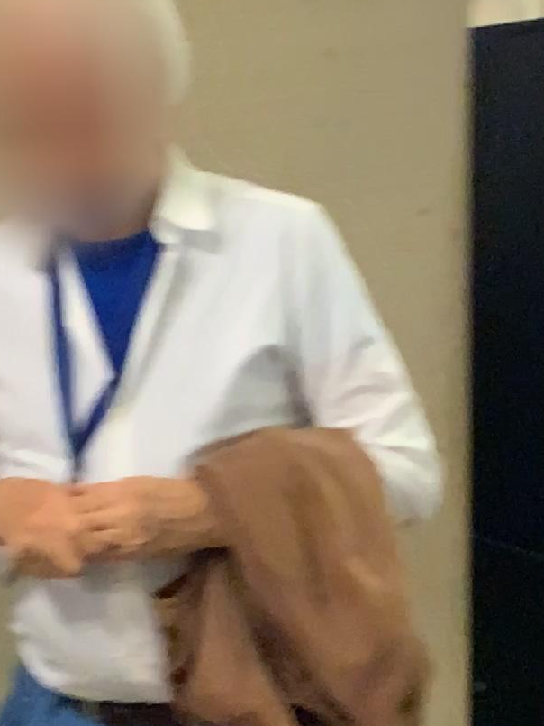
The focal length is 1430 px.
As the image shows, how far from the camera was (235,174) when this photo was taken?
2094mm

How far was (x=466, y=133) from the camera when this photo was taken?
249 centimetres

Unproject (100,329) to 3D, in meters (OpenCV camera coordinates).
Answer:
(-0.18, -0.03, 1.52)

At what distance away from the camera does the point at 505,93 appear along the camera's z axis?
9.98 ft

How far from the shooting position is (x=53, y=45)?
142cm

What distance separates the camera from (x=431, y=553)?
7.64ft

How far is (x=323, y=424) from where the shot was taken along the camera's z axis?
1515 mm

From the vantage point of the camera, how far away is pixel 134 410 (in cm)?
150

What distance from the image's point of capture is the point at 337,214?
2208 millimetres

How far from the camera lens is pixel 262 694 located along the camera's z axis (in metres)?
1.37
